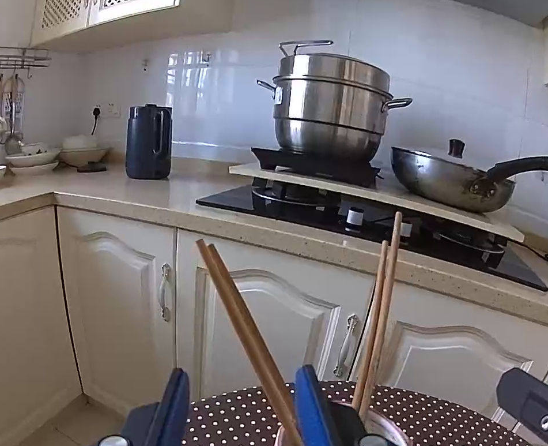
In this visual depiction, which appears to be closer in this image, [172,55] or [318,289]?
[318,289]

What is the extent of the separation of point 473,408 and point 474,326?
193 millimetres

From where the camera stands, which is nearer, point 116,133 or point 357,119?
point 357,119

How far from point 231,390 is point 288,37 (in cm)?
110.0

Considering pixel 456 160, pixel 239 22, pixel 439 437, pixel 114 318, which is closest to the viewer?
pixel 439 437

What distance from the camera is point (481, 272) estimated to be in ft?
1.90

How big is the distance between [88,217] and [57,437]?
72.3 centimetres

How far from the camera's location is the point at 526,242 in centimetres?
94.1

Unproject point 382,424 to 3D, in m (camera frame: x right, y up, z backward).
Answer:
(0.071, -0.122, -0.188)

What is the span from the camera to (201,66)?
1231 millimetres

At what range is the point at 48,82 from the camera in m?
1.22

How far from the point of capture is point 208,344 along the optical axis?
0.75 meters

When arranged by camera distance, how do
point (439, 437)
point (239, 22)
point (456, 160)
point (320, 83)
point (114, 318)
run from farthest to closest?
point (239, 22), point (114, 318), point (320, 83), point (456, 160), point (439, 437)

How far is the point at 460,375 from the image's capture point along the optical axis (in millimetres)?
566

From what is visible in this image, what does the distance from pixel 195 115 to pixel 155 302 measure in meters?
0.79

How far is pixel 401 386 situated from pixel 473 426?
12.34 inches

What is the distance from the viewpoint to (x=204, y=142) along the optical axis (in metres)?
1.30

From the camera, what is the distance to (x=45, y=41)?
1054mm

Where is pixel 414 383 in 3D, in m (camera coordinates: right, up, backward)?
(0.283, -0.298, -0.602)

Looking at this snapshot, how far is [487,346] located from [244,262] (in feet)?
1.62

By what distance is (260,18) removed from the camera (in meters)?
1.12

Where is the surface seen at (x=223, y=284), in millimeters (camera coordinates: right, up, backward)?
(-26, -31, -178)

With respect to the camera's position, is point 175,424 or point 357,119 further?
point 357,119
